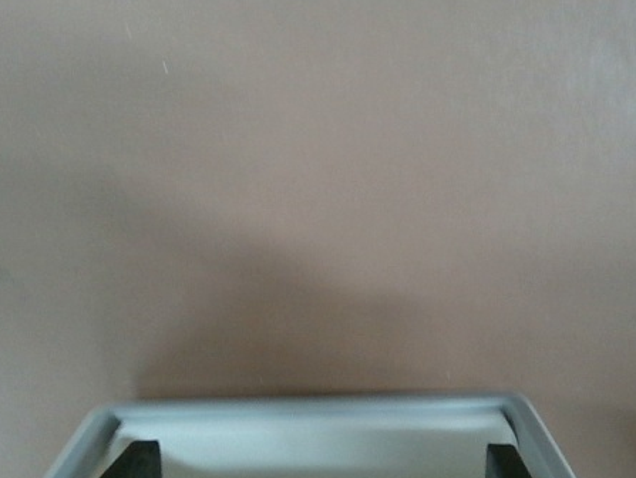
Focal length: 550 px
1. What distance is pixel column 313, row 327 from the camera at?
That's 35.5 centimeters.
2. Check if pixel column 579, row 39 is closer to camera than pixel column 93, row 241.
Yes
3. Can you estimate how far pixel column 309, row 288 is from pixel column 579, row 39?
~20.9 centimeters
